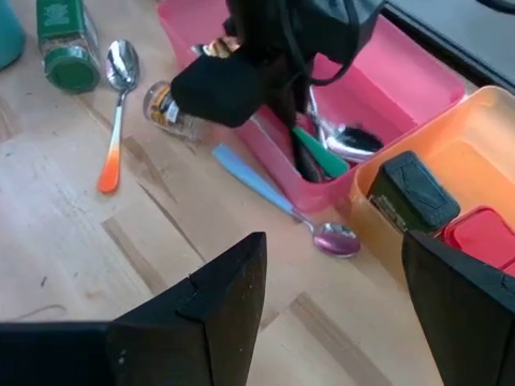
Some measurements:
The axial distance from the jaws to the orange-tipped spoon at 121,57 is 27.9 cm.
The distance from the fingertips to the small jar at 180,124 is 25.2 cm.
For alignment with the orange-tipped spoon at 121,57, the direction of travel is left.
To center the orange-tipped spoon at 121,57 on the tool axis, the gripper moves 20.1 cm to the left and 5.9 cm up.
